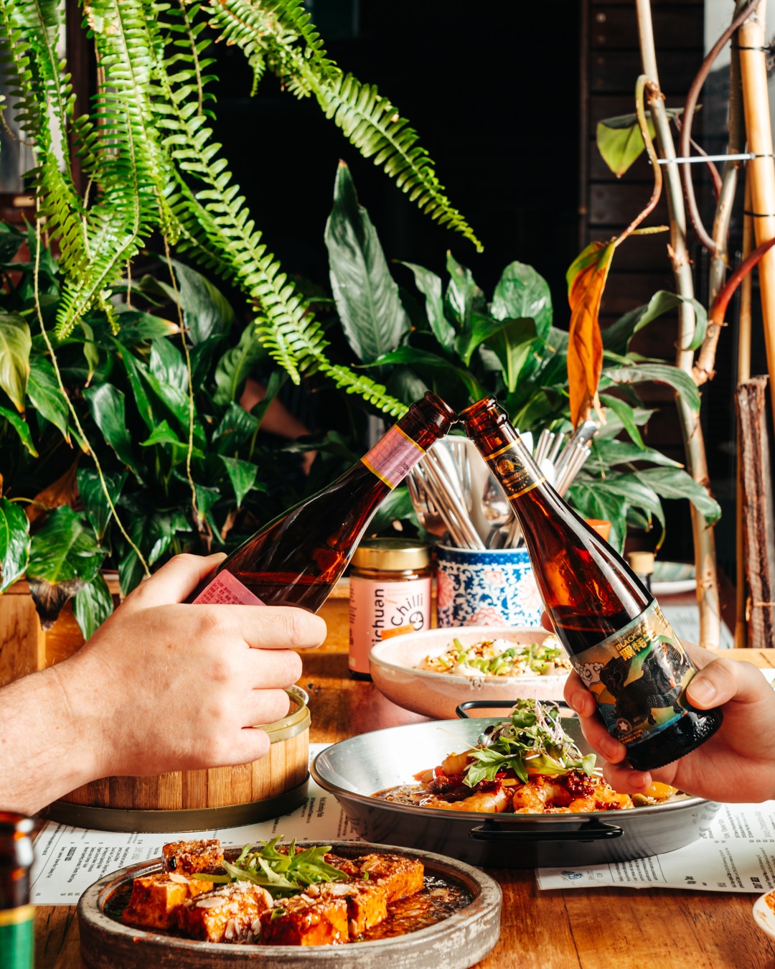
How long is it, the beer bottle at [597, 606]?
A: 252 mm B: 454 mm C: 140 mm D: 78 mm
A
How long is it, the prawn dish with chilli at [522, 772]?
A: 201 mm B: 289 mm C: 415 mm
A
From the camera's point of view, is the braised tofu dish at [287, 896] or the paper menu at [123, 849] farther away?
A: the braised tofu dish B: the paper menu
B
